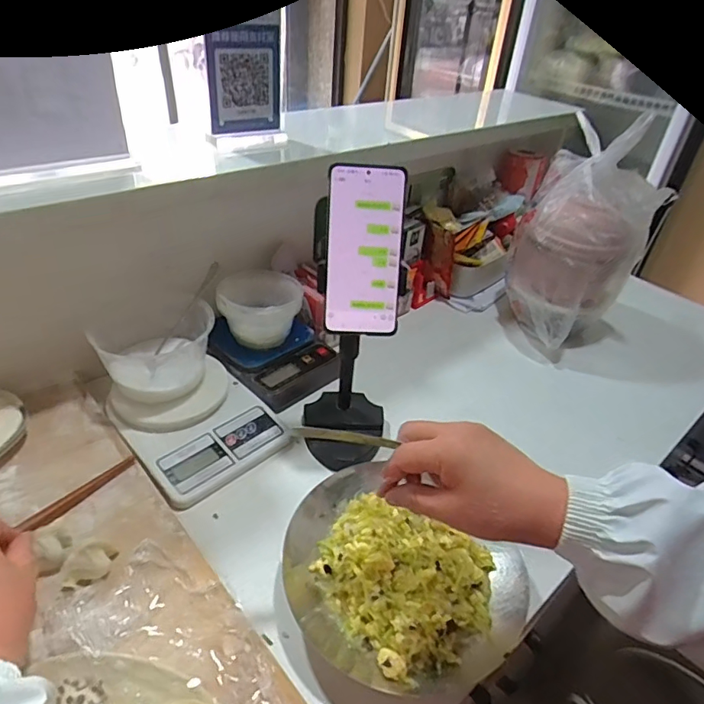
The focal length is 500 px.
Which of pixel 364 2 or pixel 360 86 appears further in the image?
pixel 360 86

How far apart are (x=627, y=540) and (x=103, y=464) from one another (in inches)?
19.93

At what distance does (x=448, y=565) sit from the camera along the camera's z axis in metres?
0.461

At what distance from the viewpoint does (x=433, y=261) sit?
0.919 m

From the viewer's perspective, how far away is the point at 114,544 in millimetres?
480

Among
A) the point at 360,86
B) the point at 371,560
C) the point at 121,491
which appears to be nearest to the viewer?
the point at 371,560

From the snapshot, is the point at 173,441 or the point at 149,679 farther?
the point at 173,441

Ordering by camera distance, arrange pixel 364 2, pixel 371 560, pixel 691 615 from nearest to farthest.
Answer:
pixel 691 615 → pixel 371 560 → pixel 364 2

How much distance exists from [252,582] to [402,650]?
0.542 ft

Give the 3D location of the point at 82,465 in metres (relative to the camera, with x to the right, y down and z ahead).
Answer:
(-0.296, 0.125, 0.552)

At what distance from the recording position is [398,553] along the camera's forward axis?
0.469 meters

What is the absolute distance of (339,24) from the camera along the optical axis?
242.2 centimetres

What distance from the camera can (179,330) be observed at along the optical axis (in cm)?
64.9

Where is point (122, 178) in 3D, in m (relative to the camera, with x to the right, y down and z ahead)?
(-0.263, -0.199, 0.574)

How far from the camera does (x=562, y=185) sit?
0.770 m

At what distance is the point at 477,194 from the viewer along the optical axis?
3.294 ft

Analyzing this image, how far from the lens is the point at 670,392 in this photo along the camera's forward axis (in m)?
0.770

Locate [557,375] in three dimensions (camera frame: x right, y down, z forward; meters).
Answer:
(0.340, 0.038, 0.828)

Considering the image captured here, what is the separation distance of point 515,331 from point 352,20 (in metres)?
2.127

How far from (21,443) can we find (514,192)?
0.953 metres

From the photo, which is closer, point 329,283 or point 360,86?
point 329,283

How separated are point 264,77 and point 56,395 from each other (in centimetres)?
48.4

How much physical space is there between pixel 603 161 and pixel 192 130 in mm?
586
